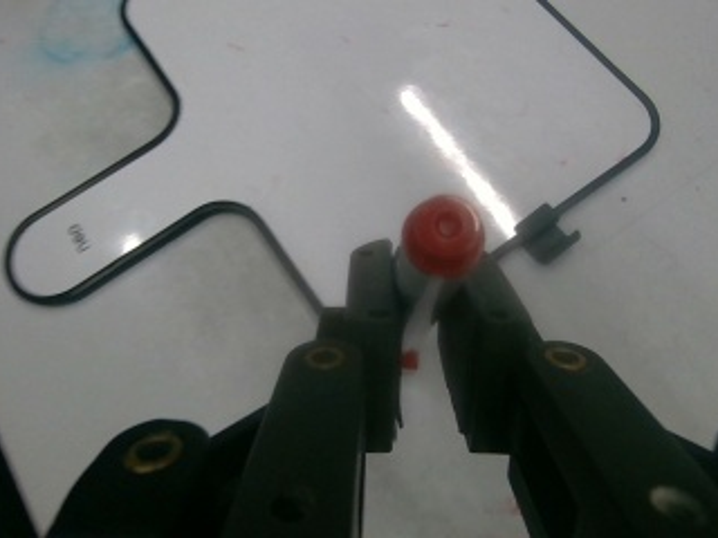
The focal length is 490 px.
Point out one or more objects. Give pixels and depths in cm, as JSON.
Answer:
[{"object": "small black clip", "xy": [548, 238], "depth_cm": 18.3}]

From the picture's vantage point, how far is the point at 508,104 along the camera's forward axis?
200 mm

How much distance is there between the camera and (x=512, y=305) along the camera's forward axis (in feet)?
0.261

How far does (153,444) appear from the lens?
62mm

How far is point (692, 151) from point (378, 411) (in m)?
0.188

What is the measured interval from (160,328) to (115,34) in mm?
141

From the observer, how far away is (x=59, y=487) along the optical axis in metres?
0.171

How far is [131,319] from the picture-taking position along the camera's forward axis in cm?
18.7

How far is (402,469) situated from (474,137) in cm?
13.0

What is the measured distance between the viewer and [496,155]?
0.194 meters

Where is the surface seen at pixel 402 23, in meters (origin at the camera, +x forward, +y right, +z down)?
(0.215, 0.020, -0.109)

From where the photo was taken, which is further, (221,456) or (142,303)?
(142,303)

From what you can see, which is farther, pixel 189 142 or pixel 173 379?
pixel 189 142

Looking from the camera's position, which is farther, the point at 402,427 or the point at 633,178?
the point at 633,178

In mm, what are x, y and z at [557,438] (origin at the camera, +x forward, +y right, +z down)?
(60, 25, 21)

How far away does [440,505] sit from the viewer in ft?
0.531

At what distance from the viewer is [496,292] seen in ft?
0.272

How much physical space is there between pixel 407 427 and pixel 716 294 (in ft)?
0.411
